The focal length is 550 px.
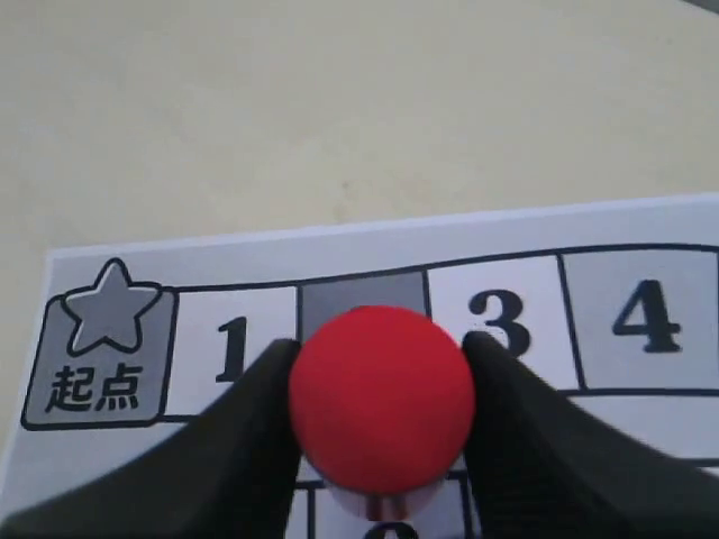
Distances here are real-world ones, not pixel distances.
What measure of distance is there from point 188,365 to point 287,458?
0.108m

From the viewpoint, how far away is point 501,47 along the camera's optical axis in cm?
23.7

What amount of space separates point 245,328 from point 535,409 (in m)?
0.136

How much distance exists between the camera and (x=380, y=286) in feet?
0.653

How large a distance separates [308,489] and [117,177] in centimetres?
15.1

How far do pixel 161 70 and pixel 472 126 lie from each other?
0.147 metres

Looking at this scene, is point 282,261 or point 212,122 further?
point 212,122

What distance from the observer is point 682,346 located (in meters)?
0.176

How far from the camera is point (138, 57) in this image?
0.266 metres

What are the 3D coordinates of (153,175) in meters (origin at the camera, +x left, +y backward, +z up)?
(0.087, -0.236, 0.030)

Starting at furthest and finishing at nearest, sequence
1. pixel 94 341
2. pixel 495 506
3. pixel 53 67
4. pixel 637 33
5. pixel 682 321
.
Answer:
pixel 53 67, pixel 637 33, pixel 94 341, pixel 682 321, pixel 495 506

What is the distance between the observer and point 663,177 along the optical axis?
0.201 m

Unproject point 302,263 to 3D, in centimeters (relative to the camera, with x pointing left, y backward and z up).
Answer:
(2.1, -20.8, -0.6)

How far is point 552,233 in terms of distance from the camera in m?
0.198

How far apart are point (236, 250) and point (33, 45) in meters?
0.170

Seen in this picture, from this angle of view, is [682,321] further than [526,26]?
No

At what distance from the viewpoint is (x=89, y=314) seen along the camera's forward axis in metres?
0.212

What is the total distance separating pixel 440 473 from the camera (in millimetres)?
93

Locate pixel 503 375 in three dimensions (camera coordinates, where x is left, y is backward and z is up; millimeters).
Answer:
(-25, -94, -22)

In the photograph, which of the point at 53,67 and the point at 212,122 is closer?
the point at 212,122

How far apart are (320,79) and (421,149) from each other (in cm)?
5.9

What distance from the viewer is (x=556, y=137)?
0.215 meters

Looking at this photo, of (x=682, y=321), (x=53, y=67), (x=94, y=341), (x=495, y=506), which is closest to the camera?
(x=495, y=506)
